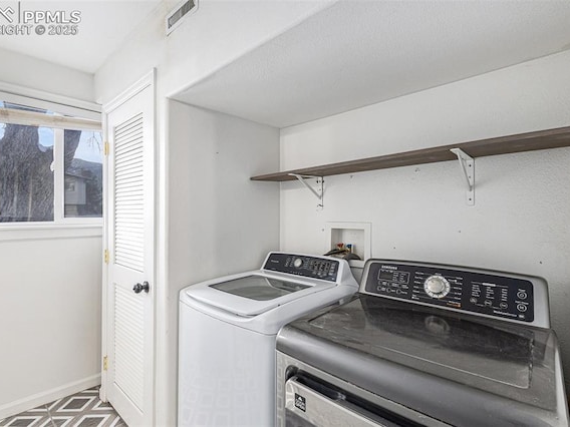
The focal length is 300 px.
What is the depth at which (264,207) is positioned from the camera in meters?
1.95

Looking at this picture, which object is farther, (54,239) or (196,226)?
(54,239)

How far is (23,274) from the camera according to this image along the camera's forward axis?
203 centimetres

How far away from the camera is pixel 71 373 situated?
222 centimetres

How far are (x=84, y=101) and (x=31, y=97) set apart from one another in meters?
0.32

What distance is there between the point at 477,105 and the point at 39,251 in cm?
278

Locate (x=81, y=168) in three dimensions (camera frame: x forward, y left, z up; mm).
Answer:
(2357, 1629, 358)

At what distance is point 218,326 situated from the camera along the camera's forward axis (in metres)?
1.22

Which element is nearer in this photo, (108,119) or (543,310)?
(543,310)

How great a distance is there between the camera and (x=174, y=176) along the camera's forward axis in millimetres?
1509

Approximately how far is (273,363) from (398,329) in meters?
0.45

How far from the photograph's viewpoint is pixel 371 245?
1592 mm

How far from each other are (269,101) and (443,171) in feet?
2.97

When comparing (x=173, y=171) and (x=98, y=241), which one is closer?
(x=173, y=171)

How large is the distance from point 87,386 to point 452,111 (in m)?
3.04

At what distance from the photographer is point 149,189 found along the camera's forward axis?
161 centimetres

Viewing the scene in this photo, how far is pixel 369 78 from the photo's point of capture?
4.31ft

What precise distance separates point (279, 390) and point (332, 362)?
0.86 feet

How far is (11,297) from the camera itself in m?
1.98

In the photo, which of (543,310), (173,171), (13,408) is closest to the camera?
(543,310)

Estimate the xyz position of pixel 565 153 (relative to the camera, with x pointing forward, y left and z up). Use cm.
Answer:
(109, -99, 21)

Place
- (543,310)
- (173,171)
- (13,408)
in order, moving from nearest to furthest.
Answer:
(543,310) → (173,171) → (13,408)

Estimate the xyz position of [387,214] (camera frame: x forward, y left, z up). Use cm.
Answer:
(154, -52, 0)
